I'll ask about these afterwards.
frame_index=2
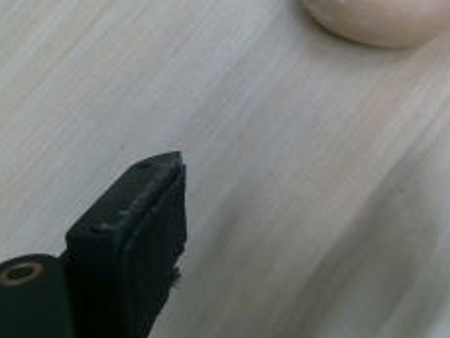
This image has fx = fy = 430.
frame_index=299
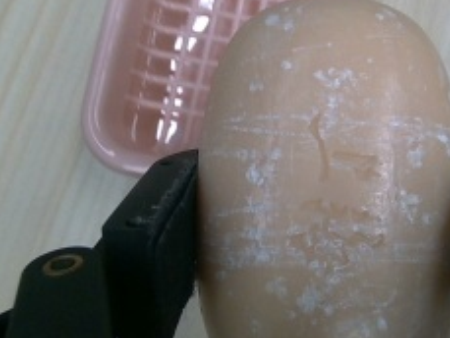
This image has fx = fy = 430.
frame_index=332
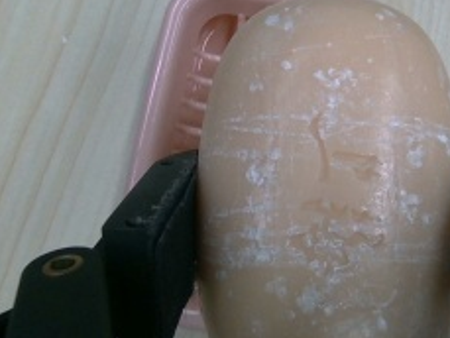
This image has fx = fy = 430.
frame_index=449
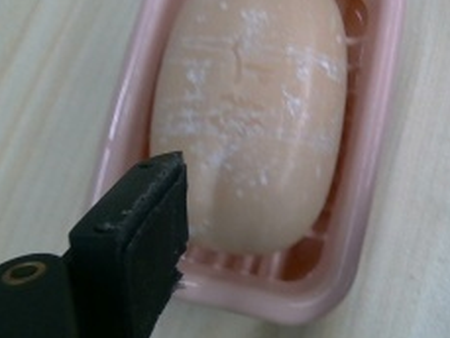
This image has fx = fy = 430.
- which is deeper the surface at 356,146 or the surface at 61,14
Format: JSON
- {"estimate": "surface at 61,14"}
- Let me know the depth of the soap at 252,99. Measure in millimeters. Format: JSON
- {"estimate_mm": 121}
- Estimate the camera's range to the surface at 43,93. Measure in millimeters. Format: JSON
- {"estimate_mm": 182}
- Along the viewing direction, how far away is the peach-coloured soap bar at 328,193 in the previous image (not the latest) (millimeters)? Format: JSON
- {"estimate_mm": 72}
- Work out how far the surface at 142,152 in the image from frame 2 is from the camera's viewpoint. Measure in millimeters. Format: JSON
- {"estimate_mm": 132}
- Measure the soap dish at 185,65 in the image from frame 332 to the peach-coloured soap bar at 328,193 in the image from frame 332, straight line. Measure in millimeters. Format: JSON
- {"estimate_mm": 107}
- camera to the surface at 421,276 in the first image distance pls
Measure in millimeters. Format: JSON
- {"estimate_mm": 114}
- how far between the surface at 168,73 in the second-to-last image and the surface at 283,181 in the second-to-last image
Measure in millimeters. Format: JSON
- {"estimate_mm": 98}
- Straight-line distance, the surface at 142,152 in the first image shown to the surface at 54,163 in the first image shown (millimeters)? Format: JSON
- {"estimate_mm": 27}
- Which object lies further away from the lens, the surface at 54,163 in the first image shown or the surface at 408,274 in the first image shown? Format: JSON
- {"estimate": "surface at 54,163 in the first image shown"}
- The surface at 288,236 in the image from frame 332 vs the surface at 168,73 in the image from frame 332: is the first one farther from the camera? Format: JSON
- {"estimate": false}
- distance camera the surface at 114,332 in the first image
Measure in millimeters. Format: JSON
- {"estimate_mm": 71}
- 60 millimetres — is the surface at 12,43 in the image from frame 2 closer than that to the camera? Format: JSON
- {"estimate": false}
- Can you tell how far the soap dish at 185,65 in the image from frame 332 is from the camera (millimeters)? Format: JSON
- {"estimate_mm": 164}
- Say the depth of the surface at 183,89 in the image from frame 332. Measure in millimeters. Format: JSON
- {"estimate_mm": 164}
